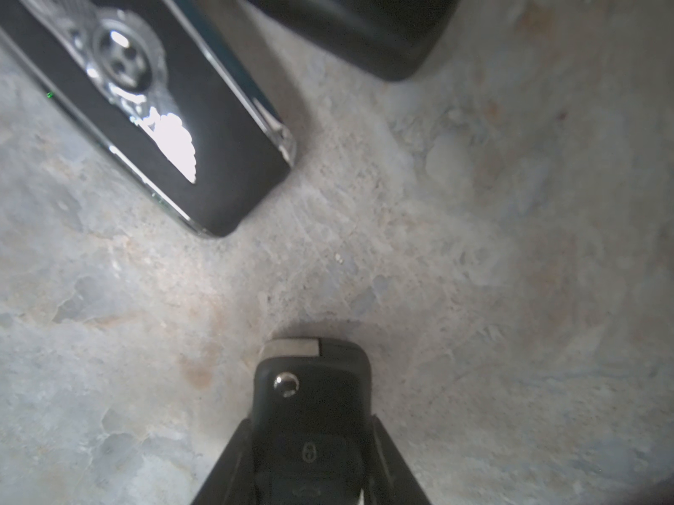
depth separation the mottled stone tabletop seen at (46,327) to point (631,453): 3.3cm
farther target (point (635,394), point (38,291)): point (635,394)
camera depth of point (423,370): 9.5cm
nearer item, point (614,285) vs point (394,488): point (394,488)
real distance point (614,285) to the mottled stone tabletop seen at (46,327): 17.5cm
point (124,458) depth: 9.2cm
